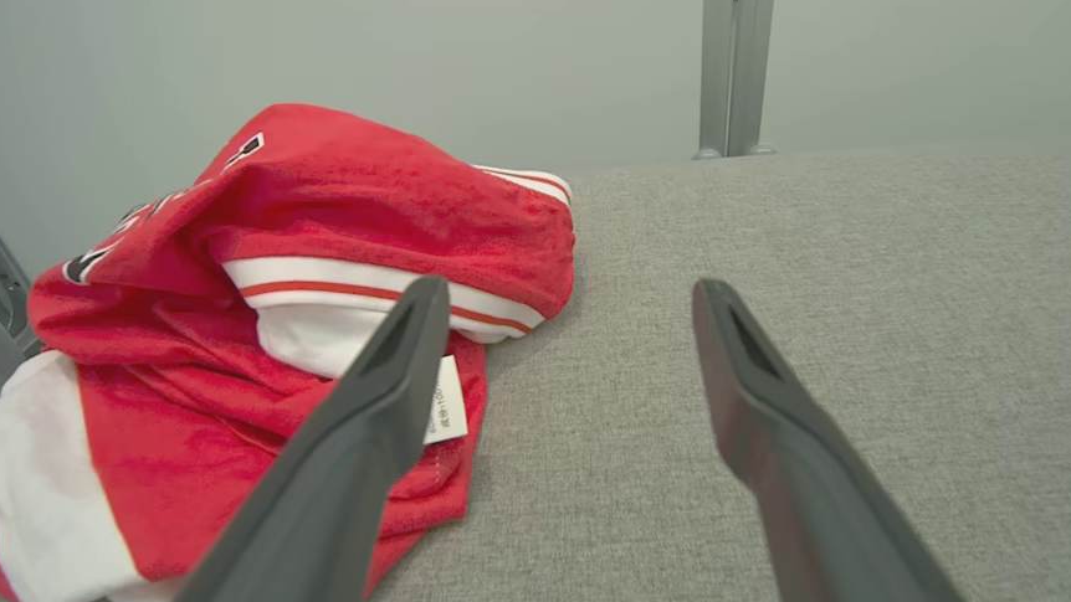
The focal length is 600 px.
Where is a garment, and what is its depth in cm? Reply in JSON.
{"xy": [252, 333], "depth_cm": 22.6}
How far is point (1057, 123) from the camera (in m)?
0.713
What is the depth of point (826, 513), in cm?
6.6
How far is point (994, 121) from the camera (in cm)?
71.4
